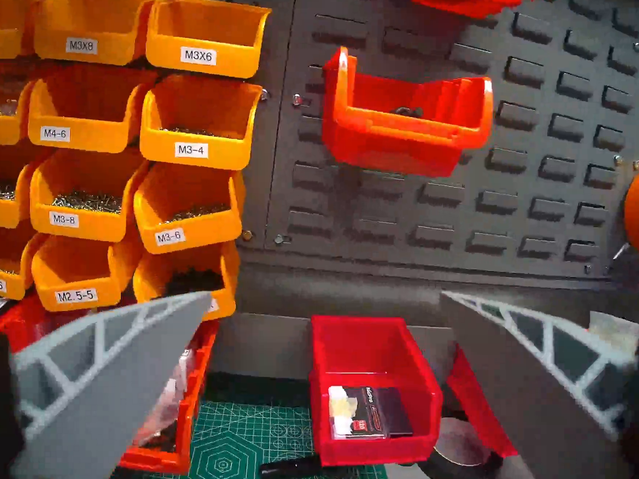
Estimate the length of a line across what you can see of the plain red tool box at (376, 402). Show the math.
Real size ≈ 14.5 cm
Opposite edges: (374, 317), (378, 464)
Size in pixels = sqrt((378 - 374)^2 + (464 - 317)^2) = 147 px
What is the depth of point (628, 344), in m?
0.379
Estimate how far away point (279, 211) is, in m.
0.383
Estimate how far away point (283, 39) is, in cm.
34.1
